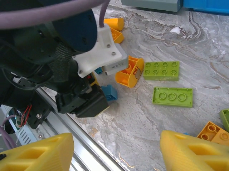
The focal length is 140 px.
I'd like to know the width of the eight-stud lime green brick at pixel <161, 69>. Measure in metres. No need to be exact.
0.04 metres.
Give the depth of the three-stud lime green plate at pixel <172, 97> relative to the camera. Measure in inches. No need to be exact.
9 inches.
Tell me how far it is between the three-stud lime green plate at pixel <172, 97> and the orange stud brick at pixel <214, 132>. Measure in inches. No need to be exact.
3 inches.
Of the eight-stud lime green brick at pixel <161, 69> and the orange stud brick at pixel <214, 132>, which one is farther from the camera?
The eight-stud lime green brick.
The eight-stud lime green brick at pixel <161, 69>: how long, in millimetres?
63 millimetres.
